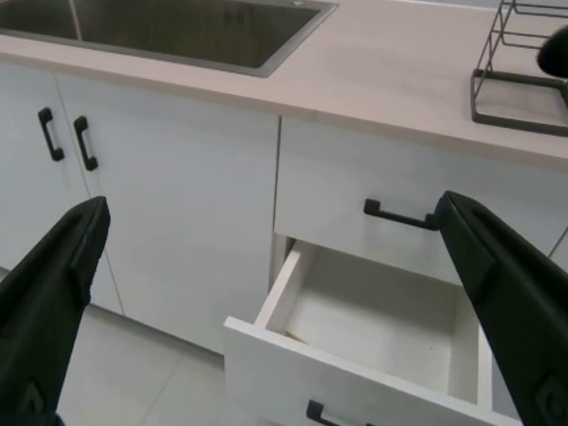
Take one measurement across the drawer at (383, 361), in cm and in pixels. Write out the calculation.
Real size ≈ 35.1 cm
Opposite edges: (229, 318), (491, 392)
Size in pixels = sqrt((491 - 229)^2 + (392 - 318)^2) = 272 px
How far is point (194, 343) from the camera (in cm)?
101.6
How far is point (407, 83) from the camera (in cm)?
59.6
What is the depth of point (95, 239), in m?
0.119
